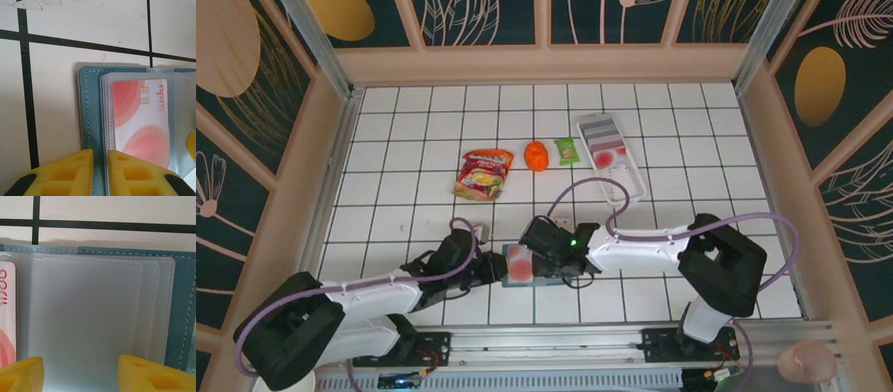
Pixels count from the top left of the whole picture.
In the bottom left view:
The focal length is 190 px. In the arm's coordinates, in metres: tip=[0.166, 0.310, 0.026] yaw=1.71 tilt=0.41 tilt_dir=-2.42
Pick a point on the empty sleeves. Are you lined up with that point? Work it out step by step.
Empty sleeves: pixel (86, 323)
Where the gripper would land: (84, 357)
Gap right in the picture ~ 0.001 m
Gap up in the picture ~ 0.019 m
Picture right, in the arm's axes = (cos(yaw), sin(yaw)) = (cos(1.71), sin(1.71)) = (-0.139, 0.990)
Picture up, in the arm's axes = (-sin(yaw), cos(yaw)) = (-0.990, -0.139)
Move = gap right * picture right + gap up * picture up = 0.001 * (-0.139, 0.990) + 0.019 * (-0.990, -0.139) = (-0.019, -0.002) m
Target = tip + move = (0.166, 0.310) + (-0.019, -0.002) = (0.147, 0.308) m
Distance to move = sqrt((-0.019)**2 + (-0.002)**2) = 0.019 m
Lined up (within 0.02 m)? 0.019 < 0.02, so yes
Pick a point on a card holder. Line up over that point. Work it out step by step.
Card holder: pixel (187, 309)
Where the gripper would land: (84, 357)
Gap right in the picture ~ 0.051 m
Gap up in the picture ~ 0.026 m
Picture right, in the arm's axes = (cos(yaw), sin(yaw)) = (cos(1.71), sin(1.71)) = (-0.139, 0.990)
Picture up, in the arm's axes = (-sin(yaw), cos(yaw)) = (-0.990, -0.139)
Move = gap right * picture right + gap up * picture up = 0.051 * (-0.139, 0.990) + 0.026 * (-0.990, -0.139) = (-0.033, 0.047) m
Target = tip + move = (0.166, 0.310) + (-0.033, 0.047) = (0.133, 0.357) m
Distance to move = sqrt((-0.033)**2 + 0.047**2) = 0.057 m
Lined up already (within 0.02 m)? 0.057 >= 0.02, so no
